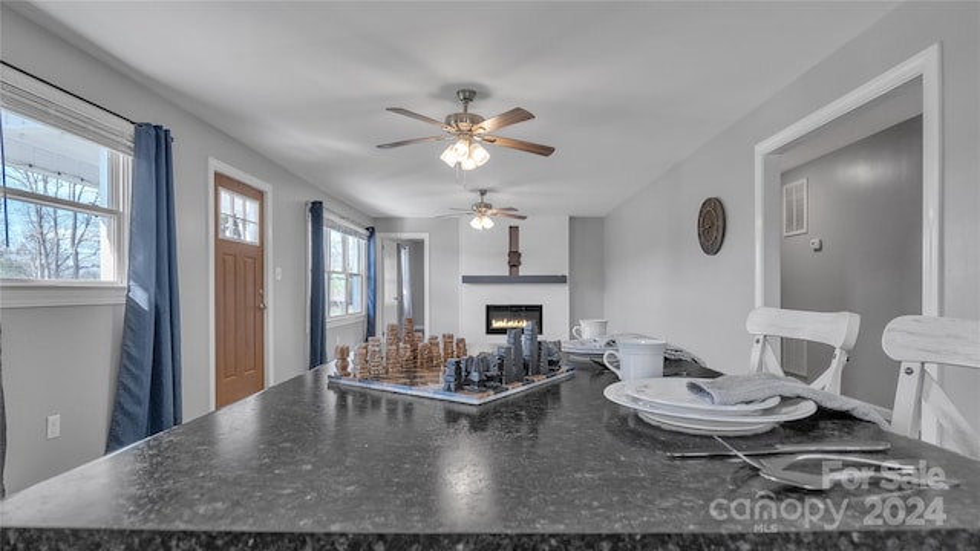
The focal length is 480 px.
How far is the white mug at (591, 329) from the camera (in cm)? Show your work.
Endpoints: (571, 331), (607, 331)
True size ~ 13.7 cm
Size in pixels = 607 - 571 = 36 px
Depth = focal length * true size / size in pixels = 480 * 13.7 / 36 = 182.7 cm
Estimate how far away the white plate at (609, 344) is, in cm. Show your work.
Endpoints: (562, 349), (655, 336)
True size ~ 31.1 cm
Size in pixels = sqrt((655 - 562)**2 + (349 - 336)**2) = 94 px
Depth = focal length * true size / size in pixels = 480 * 31.1 / 94 = 158.8 cm
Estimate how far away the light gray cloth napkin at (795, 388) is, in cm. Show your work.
Endpoints: (688, 382), (890, 411)
True size ~ 33.9 cm
Size in pixels = sqrt((890 - 688)**2 + (411 - 382)**2) = 204 px
Depth = focal length * true size / size in pixels = 480 * 33.9 / 204 = 79.8 cm
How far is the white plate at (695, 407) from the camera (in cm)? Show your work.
Endpoints: (605, 389), (814, 413)
True size ~ 32.3 cm
Size in pixels = sqrt((814 - 605)**2 + (413 - 389)**2) = 210 px
Depth = focal length * true size / size in pixels = 480 * 32.3 / 210 = 73.8 cm
